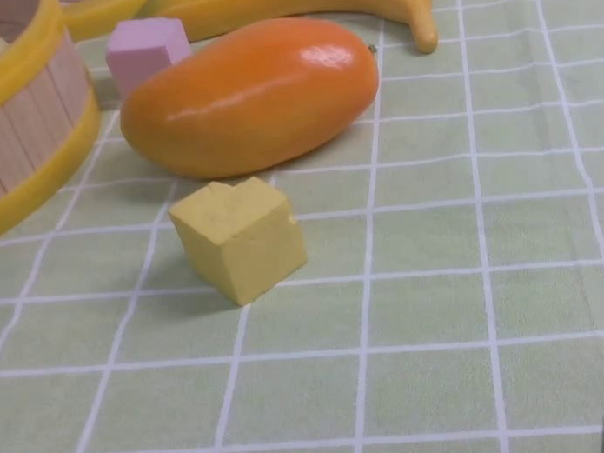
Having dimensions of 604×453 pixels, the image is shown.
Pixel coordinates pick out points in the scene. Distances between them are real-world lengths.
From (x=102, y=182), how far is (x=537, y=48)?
24.6 centimetres

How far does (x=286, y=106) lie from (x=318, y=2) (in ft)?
0.514

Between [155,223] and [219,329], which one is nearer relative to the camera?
[219,329]

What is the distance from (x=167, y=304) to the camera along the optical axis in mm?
333

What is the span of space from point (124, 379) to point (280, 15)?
0.935ft

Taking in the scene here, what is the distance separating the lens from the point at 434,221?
344 mm

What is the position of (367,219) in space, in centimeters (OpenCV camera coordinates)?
(2.9, -0.3, 35.2)

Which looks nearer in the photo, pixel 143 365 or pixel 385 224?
pixel 143 365

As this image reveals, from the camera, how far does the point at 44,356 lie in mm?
323

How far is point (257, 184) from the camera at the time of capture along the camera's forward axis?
0.328m

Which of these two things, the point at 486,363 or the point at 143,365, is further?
the point at 143,365

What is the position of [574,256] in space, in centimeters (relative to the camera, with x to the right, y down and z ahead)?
(11.1, 1.2, 31.2)

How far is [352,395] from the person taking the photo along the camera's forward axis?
280mm

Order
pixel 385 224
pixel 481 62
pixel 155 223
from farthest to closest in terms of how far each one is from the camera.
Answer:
pixel 481 62
pixel 155 223
pixel 385 224

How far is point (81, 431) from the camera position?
0.953 feet

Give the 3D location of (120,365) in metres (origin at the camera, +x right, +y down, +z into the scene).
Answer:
(-0.069, 0.054, 0.312)

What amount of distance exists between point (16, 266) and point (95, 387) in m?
0.092

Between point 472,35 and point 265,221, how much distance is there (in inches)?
8.56

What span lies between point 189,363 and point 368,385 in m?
0.071

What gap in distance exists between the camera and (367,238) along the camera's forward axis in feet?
1.125

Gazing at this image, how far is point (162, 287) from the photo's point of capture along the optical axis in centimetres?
34.2

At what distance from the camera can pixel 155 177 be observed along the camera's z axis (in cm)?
40.5

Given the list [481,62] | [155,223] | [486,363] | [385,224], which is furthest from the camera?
[481,62]
